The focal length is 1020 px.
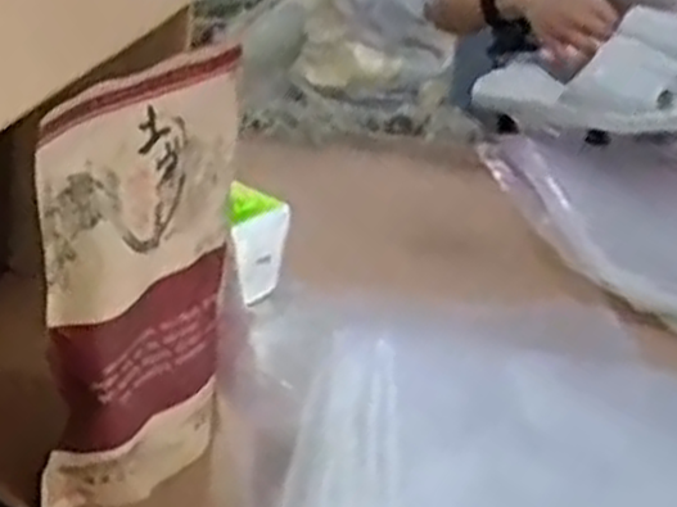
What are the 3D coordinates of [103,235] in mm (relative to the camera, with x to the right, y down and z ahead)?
(-115, -9, 493)

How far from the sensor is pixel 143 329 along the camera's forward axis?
558 millimetres

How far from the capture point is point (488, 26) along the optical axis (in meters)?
1.472

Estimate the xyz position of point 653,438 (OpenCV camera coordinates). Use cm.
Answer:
(21.4, 12.7, 71.8)

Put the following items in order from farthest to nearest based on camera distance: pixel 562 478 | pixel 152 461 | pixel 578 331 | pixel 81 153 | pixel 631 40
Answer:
pixel 631 40
pixel 578 331
pixel 562 478
pixel 152 461
pixel 81 153

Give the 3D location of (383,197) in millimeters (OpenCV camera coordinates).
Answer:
(49, -62, 1155)

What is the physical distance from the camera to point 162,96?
0.508 meters

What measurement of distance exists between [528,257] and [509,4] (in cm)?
43.9

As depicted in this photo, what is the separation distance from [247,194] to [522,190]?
451 mm

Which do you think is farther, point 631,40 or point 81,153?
point 631,40

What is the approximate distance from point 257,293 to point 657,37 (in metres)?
0.650

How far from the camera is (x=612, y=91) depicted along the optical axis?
4.051ft

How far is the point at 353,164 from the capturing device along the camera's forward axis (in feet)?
3.933

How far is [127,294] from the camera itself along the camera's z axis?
52.2 cm

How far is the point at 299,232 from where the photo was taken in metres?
1.215

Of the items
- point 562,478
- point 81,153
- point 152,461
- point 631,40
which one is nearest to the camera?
point 81,153

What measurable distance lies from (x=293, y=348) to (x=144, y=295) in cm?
23.4

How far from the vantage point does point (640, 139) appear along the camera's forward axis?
131.9cm

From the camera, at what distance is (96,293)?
1.643 feet

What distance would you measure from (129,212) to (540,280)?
2.318ft

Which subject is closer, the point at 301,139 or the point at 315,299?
the point at 315,299

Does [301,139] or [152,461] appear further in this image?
[301,139]

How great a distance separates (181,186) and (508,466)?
12.28 inches
